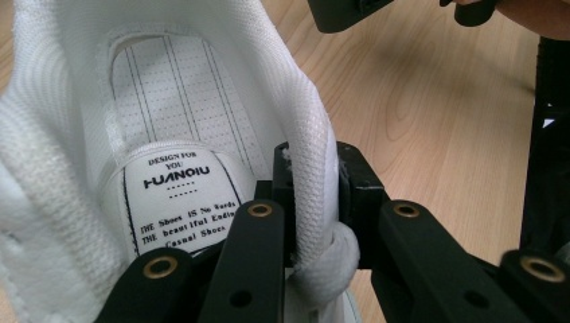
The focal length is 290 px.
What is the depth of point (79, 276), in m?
0.068
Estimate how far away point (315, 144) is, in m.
0.079
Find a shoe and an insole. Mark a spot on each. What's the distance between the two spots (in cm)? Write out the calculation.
Shoe: pixel (159, 94), depth ≈ 14.3 cm
Insole: pixel (176, 98), depth ≈ 14.5 cm
Offset in the image plane ≈ 0.8 cm
Depth offset = 14.5 − 14.3 = 0.2 cm
Distance = √(offset in the image plane² + depth offset²) = √(0.8² + 0.2²) = 0.8 cm
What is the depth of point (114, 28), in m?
0.137
